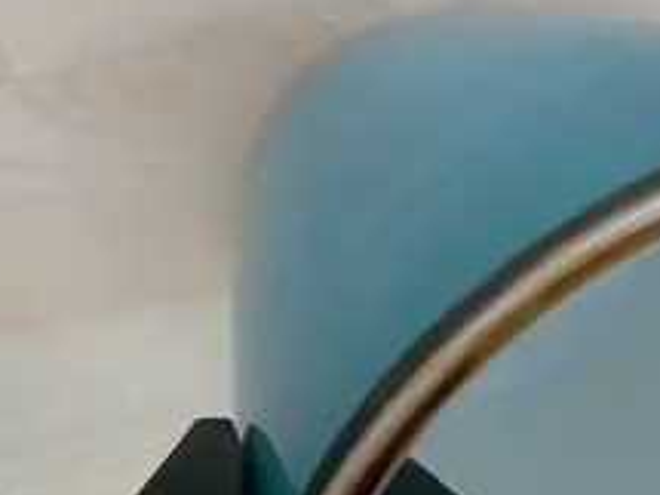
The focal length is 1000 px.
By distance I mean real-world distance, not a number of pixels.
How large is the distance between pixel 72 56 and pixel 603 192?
122 mm

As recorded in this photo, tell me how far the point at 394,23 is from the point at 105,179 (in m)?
0.059

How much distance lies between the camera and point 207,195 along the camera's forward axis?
0.618ft

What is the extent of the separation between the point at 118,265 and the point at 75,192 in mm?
17

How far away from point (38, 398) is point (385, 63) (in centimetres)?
9.5

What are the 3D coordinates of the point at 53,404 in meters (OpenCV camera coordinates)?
(-0.057, 0.032, 0.198)

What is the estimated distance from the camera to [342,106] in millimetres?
175

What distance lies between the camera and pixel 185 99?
0.181m

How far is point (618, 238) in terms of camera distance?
0.244 feet

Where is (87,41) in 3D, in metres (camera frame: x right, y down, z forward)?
(-0.043, -0.037, 0.174)

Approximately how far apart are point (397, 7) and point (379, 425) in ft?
0.397

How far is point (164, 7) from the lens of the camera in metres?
0.175

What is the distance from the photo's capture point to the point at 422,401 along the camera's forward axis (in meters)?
0.075

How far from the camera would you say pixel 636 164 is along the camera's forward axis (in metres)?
0.079

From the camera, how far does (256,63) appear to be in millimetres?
181

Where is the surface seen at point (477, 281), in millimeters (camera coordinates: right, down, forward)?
(10, 3, 76)

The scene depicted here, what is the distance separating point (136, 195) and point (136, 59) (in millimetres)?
25

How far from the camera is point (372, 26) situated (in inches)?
7.21
